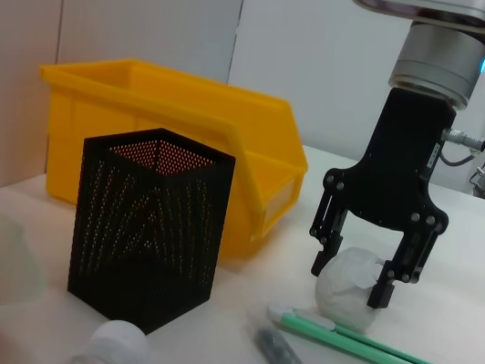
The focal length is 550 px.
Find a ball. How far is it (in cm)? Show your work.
Pixel: (349, 288)
Edges: (342, 325), (353, 247)
Span in pixels = √((353 − 342)² + (325 − 247)²) = 79 px
Actual span ≈ 5.4 cm
Depth = focal length × actual span ÷ span in pixels = 550 × 5.4 ÷ 79 = 37.6 cm
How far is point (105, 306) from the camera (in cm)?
36.1
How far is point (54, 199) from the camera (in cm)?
51.1
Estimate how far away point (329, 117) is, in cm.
87.3
